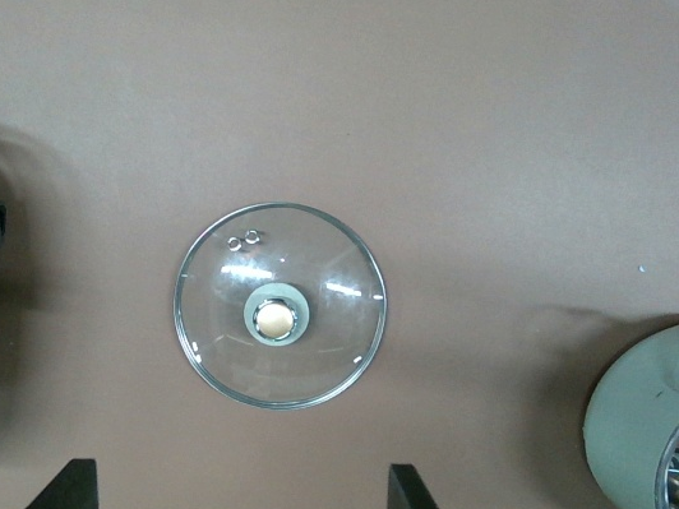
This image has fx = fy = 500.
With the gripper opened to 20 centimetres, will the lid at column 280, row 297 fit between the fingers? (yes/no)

No.

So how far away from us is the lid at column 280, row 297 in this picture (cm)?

51.7

